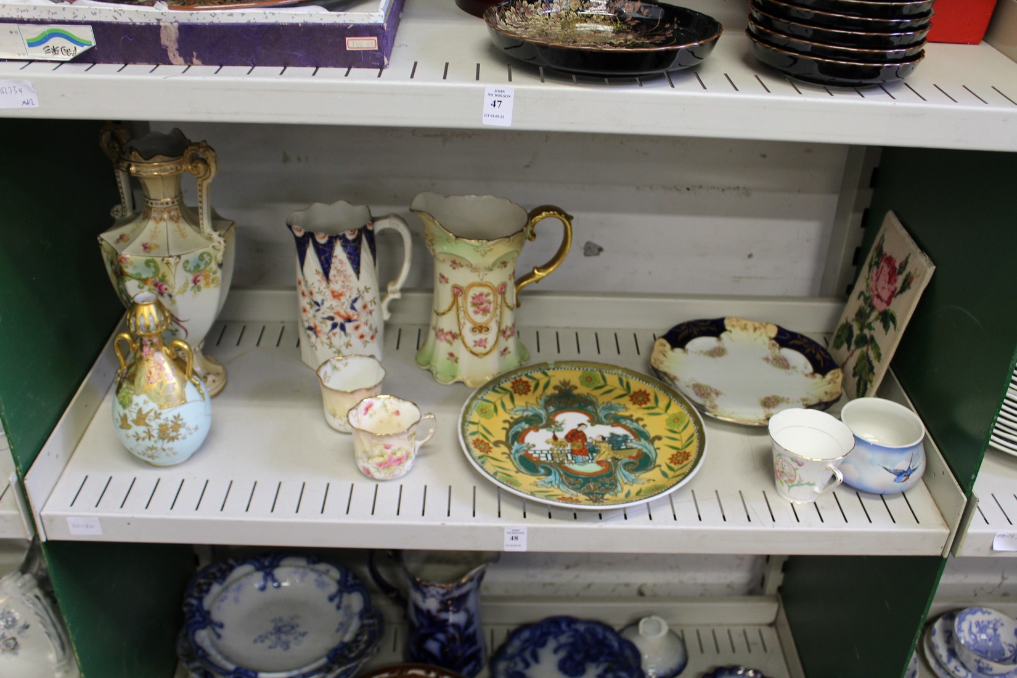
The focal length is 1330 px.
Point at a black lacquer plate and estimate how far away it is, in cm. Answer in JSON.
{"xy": [831, 66], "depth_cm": 116.0}
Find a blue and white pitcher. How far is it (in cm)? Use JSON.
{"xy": [343, 280], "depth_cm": 142.9}
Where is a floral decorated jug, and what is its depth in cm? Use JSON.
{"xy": [170, 237], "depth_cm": 138.9}
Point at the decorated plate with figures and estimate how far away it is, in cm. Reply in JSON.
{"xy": [583, 434], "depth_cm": 144.6}
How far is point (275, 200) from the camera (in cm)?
156.9
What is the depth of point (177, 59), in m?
1.17
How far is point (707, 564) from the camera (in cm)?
184.7
